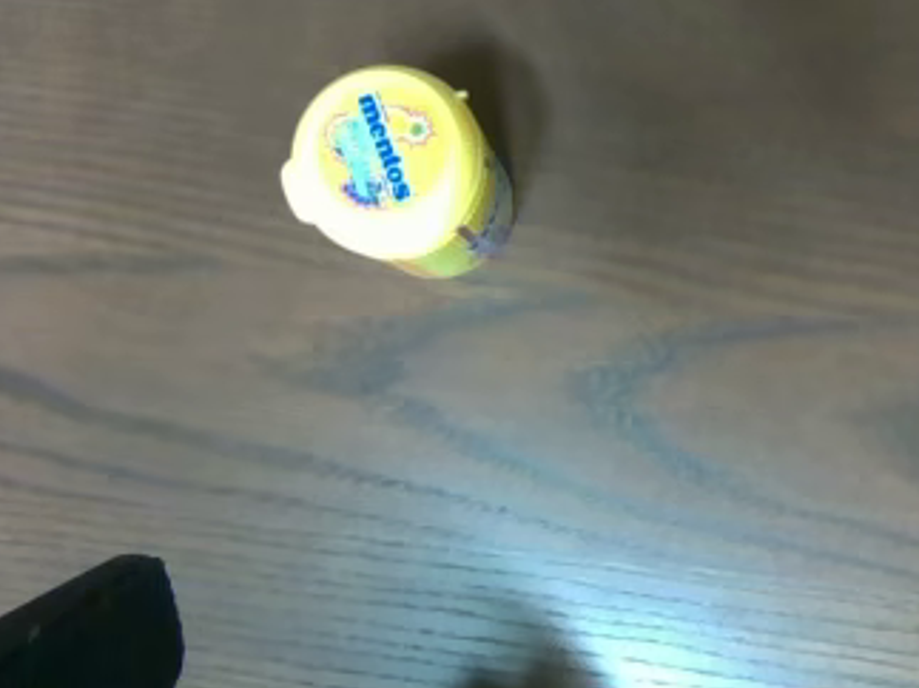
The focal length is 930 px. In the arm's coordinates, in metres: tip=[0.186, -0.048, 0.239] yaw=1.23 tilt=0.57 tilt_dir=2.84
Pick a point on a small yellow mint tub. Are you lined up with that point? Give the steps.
Small yellow mint tub: at (394, 172)
Going straight down, the gripper lands at: (605, 449)
Error right in the picture ≈ -0.060 m
Error up in the picture ≈ 0.083 m
Picture right, in the arm's axes = (cos(yaw), sin(yaw)) = (cos(1.23), sin(1.23)) = (0.334, 0.942)
Picture up, in the arm's axes = (-sin(yaw), cos(yaw)) = (-0.942, 0.334)
Move = error right * picture right + error up * picture up = -0.060 * (0.334, 0.942) + 0.083 * (-0.942, 0.334) = (-0.098, -0.029) m
Target = tip + move = (0.186, -0.048) + (-0.098, -0.029) = (0.088, -0.077) m
Length of the move = sqrt((-0.098)^2 + (-0.029)^2) = 0.102 m
Lined up (within 0.02 m)? 0.102 >= 0.02, so no
